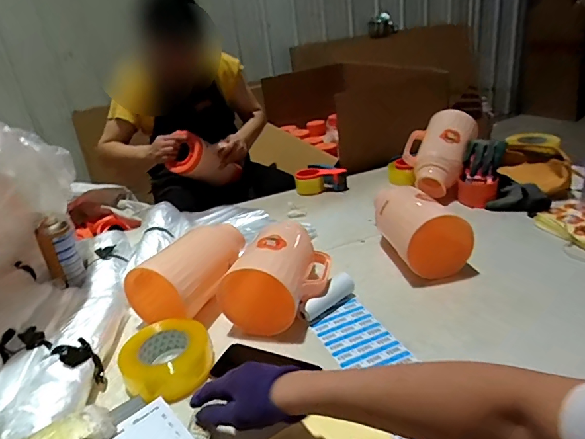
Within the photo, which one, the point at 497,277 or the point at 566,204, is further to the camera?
the point at 566,204

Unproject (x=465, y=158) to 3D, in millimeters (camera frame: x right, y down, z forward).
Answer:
(450, -159, 1114)

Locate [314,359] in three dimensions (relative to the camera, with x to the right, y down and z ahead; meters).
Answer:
(0.035, 0.220, 0.668)

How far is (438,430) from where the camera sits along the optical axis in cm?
41.3

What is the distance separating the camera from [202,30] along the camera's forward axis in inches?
49.02

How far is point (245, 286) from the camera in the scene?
0.71 metres

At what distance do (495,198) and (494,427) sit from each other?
30.87 inches

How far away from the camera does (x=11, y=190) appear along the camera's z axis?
0.72 meters

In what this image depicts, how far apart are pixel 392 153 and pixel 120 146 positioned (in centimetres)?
100.1

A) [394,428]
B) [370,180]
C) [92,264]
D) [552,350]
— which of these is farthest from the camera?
[370,180]

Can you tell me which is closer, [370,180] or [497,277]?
[497,277]

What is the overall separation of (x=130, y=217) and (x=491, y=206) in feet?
4.70

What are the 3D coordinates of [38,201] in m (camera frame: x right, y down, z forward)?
(-0.437, -0.031, 0.737)

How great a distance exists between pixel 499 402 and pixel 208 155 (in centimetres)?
115.2

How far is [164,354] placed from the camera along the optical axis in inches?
27.78

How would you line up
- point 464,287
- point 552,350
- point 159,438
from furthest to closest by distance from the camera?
point 464,287 → point 552,350 → point 159,438

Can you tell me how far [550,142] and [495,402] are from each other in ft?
3.19

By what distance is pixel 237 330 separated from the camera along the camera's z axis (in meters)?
0.74

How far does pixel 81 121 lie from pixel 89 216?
1.962ft

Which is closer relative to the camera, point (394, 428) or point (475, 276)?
point (394, 428)

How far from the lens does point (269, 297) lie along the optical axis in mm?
697

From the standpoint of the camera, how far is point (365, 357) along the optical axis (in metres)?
0.67

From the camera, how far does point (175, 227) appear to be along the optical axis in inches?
42.95
